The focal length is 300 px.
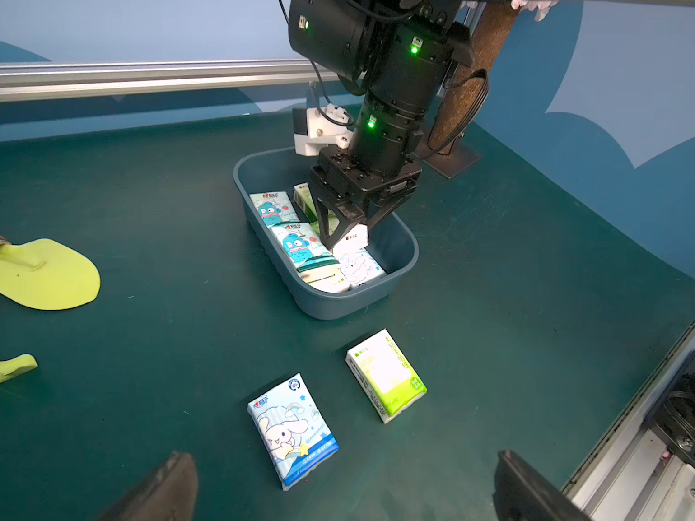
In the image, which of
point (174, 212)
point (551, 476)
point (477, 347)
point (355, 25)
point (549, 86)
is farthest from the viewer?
point (549, 86)

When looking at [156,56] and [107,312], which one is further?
[156,56]

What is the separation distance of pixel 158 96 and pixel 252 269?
35.0 cm

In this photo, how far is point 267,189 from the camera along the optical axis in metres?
0.441

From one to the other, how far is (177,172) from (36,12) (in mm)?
232

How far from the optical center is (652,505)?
0.281 metres

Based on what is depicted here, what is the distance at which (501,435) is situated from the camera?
0.298 meters

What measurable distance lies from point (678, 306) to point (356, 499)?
0.578 meters

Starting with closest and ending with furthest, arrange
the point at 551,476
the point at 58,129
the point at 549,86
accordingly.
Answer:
the point at 551,476
the point at 58,129
the point at 549,86

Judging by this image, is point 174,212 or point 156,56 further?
point 156,56

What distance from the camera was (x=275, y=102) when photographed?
0.610m

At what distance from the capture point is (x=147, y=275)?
0.333 metres

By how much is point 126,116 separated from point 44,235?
24.2cm

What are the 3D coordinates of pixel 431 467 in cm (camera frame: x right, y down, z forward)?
(7.8, 18.0, 26.8)

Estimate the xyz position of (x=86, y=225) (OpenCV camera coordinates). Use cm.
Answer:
(-30.8, -3.7, 35.7)

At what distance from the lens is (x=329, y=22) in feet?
0.716

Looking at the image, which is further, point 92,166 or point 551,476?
point 92,166

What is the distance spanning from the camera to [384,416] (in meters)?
0.280

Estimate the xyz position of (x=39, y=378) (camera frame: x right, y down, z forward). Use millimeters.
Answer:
(-267, 96, 253)

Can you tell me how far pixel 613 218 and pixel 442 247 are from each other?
16.29 inches

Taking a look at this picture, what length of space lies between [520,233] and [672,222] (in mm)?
286

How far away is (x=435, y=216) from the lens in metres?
0.495

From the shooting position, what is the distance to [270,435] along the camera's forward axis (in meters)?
0.239
